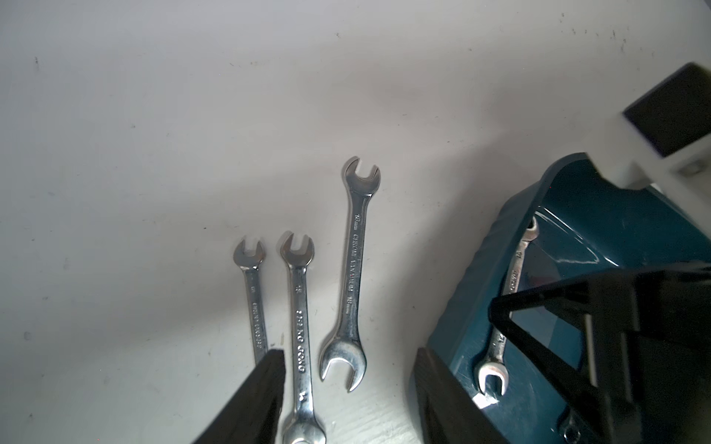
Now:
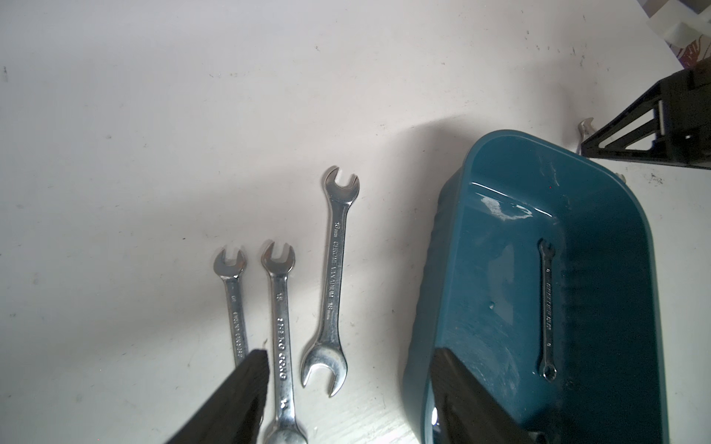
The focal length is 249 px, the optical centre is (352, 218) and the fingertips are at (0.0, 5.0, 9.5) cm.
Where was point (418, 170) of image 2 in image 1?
[442, 162]
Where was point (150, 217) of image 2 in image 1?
[171, 206]
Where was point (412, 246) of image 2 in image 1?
[434, 241]
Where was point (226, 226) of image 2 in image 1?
[246, 217]
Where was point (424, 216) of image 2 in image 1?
[447, 210]
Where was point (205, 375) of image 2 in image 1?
[226, 364]
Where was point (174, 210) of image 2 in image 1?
[195, 200]
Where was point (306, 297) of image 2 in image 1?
[325, 290]
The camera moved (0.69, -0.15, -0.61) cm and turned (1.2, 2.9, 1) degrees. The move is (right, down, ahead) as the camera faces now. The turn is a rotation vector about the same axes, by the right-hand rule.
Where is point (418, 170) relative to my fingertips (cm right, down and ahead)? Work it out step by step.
Match in image 1: (442, 162)
Lens distortion: small
With the camera's turn undone = (442, 162) rotated by (-1.2, -2.9, -1) degrees = (427, 167)
Parallax in x = 427 − 418 = 9 px, too small to triangulate
Depth by eye ≈ 25.3 cm
Right of the camera ≈ 6.7 cm
Down from the camera ≈ -4.6 cm
From the fingertips = (right, down, depth) − fingertips = (6.7, -4.6, 25.3) − (0.0, 5.0, 9.5) = (6.7, -9.6, 15.8) cm
Would the fingertips close on that exact spot? no
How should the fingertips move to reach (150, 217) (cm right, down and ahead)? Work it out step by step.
Match in image 1: (171, 206)
Lens distortion: small
With the camera's turn undone = (171, 206) rotated by (-1.2, -2.9, -1) degrees = (151, 214)
Parallax in y = 214 − 217 = -3 px, too small to triangulate
Depth by eye ≈ 19.9 cm
Right of the camera = (x − centre x) × depth / focal length = (150 − 352) × 19.9 / 249 = -16.1 cm
Down from the camera = (y − centre y) × depth / focal length = (217 − 218) × 19.9 / 249 = -0.1 cm
From the fingertips = (right, down, depth) − fingertips = (-16.1, -0.1, 19.9) − (0.0, 5.0, 9.5) = (-16.1, -5.1, 10.4) cm
Would the fingertips close on that exact spot? no
